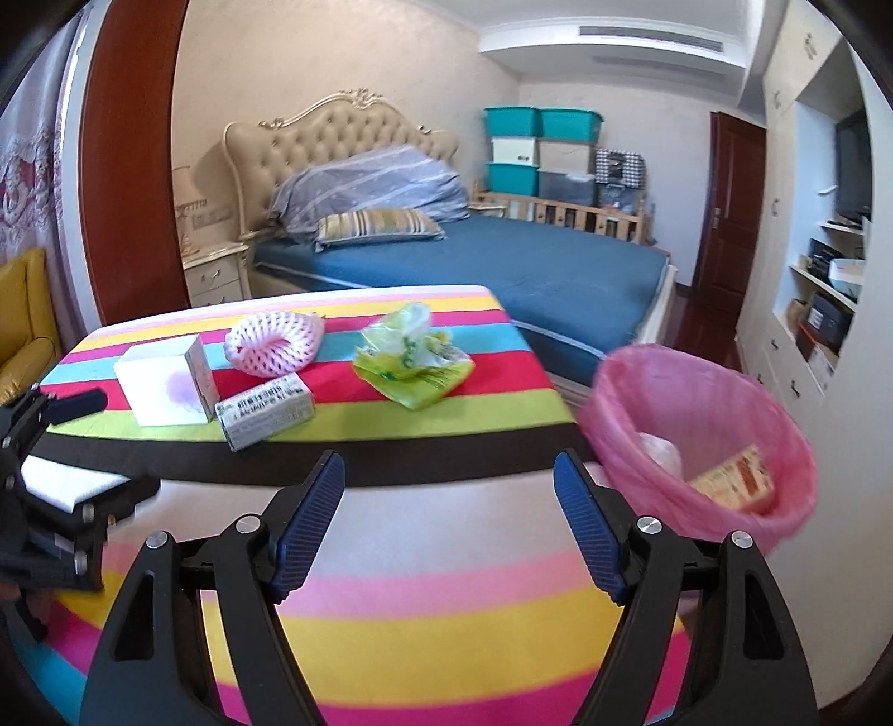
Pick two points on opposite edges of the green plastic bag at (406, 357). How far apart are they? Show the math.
True span ≈ 7.9 cm
Opposite edges: (377, 321), (440, 398)
Span in the image = √((440 − 377)² + (398 − 321)²) = 99 px
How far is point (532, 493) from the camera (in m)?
0.199
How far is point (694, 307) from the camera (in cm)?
276.0
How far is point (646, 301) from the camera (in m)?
0.968
